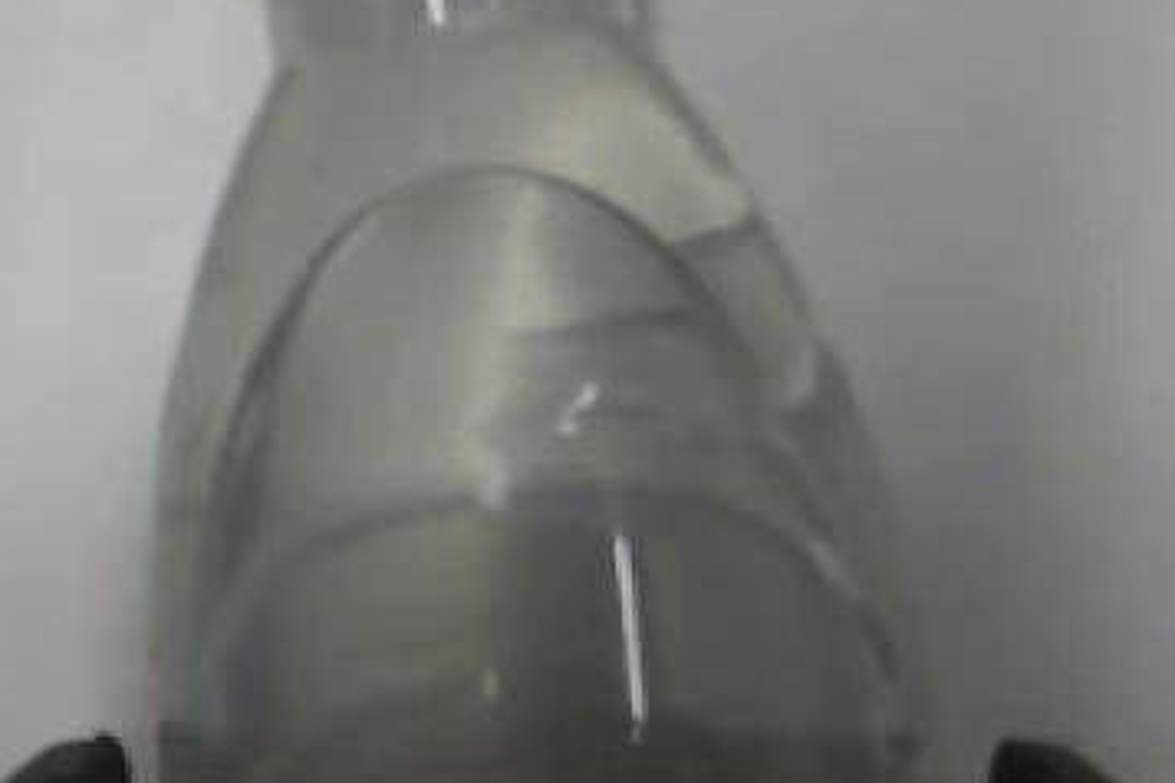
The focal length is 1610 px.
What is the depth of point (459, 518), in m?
0.148
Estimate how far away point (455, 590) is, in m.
0.146
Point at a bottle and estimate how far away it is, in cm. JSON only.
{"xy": [541, 712], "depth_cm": 14.3}
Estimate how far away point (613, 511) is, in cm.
14.9
